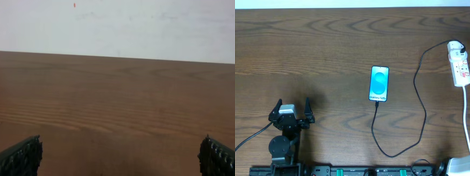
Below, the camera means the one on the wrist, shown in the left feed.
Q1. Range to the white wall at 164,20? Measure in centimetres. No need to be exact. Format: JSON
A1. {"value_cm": 54}

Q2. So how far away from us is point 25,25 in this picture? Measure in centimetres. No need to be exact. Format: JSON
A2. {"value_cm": 59}

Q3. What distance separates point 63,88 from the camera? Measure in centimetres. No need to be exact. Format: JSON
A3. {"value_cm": 45}

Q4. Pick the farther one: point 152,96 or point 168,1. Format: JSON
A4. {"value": "point 168,1"}

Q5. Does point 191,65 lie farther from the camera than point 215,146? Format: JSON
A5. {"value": true}

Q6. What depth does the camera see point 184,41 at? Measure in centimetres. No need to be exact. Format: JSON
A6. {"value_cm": 57}

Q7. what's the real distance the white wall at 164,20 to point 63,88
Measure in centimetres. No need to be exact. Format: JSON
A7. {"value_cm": 37}

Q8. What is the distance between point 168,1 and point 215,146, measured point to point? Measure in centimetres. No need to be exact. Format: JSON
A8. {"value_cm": 52}

